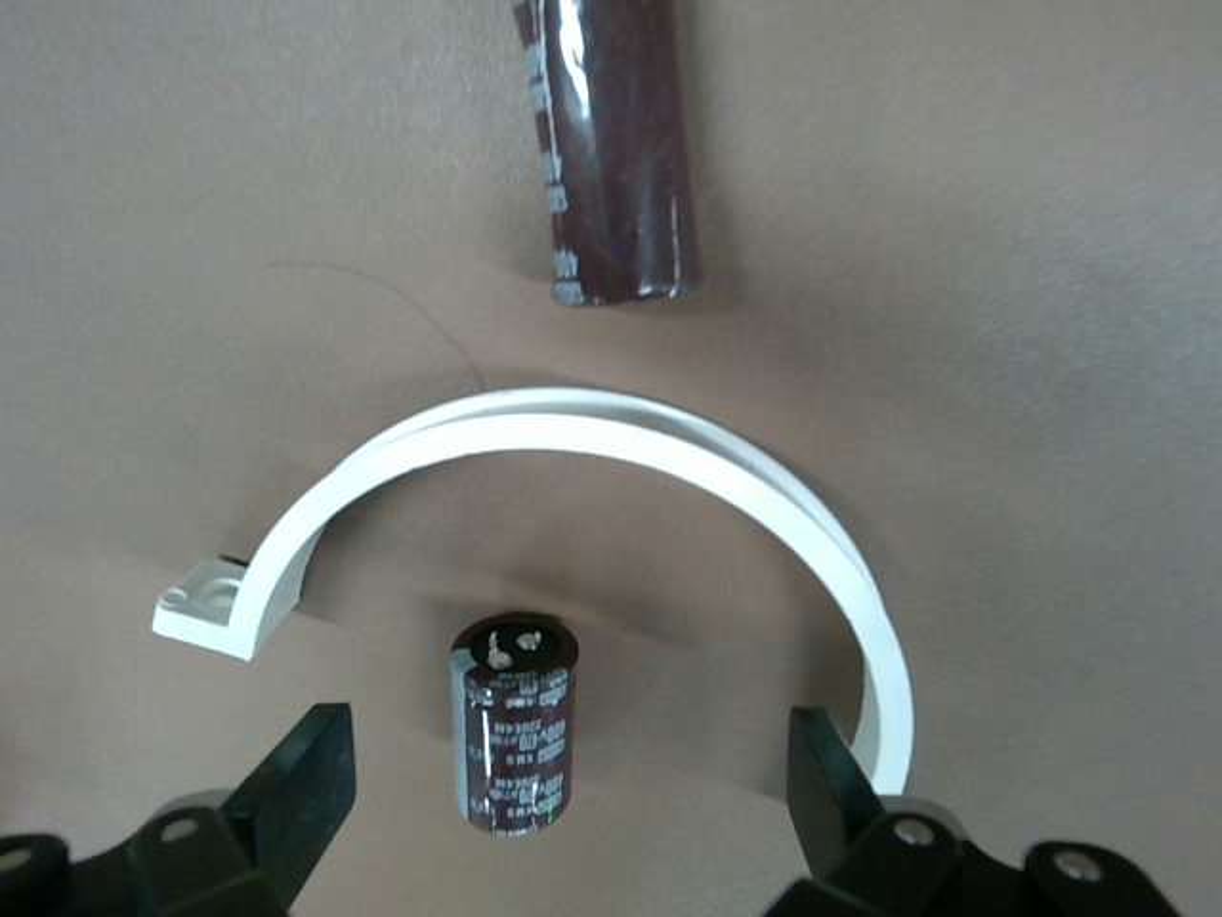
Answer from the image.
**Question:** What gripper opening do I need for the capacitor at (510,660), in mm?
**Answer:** Around 27mm, I'd say.

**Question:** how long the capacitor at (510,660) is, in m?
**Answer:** I'd say 0.053m.

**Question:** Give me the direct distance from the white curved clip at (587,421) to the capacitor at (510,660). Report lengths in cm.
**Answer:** I get 6.3cm.

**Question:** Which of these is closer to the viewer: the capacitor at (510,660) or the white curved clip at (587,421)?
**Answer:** Going with the white curved clip.

